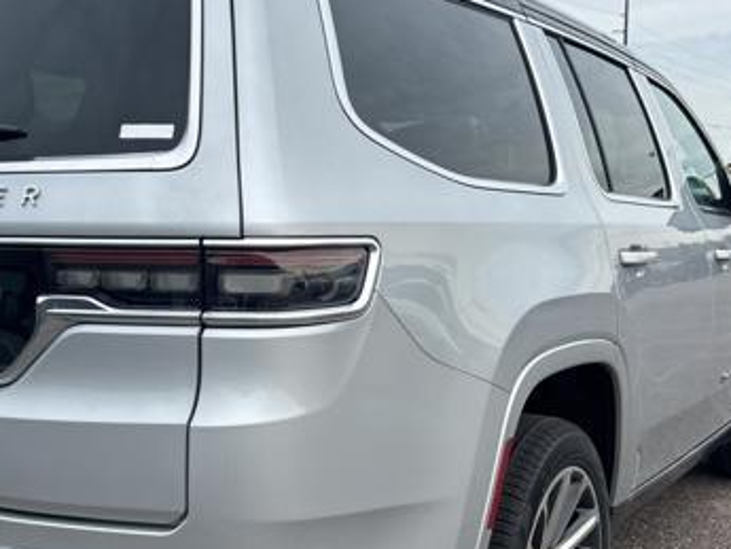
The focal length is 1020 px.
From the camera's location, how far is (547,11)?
3183mm

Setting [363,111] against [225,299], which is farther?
[363,111]

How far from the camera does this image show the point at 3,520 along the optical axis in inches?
71.5

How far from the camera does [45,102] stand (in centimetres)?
200

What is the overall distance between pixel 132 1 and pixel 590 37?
1924 millimetres

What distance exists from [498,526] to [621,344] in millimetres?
836

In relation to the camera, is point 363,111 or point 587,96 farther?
point 587,96

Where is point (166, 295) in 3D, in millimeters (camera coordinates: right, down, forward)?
(-345, 36, 1750)

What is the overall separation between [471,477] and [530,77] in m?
1.26

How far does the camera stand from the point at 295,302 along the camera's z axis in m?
1.77

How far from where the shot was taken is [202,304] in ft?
5.70

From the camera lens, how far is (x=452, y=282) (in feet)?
6.84

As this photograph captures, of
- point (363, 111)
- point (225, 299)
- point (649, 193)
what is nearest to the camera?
point (225, 299)

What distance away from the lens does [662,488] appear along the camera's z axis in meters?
3.50

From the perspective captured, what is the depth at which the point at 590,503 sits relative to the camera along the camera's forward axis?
2.75 metres

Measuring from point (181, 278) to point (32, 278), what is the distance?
0.30 metres

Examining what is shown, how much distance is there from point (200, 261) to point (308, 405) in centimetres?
31

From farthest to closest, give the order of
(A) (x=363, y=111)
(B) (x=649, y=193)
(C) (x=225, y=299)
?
(B) (x=649, y=193) > (A) (x=363, y=111) > (C) (x=225, y=299)

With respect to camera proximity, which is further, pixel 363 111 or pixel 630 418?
pixel 630 418

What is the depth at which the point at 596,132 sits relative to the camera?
317 centimetres

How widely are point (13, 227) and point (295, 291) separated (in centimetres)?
54

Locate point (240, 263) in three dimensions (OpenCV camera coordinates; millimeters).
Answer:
(-214, -18, 1737)

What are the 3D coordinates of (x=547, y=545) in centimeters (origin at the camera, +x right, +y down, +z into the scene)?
(44, 67, 256)
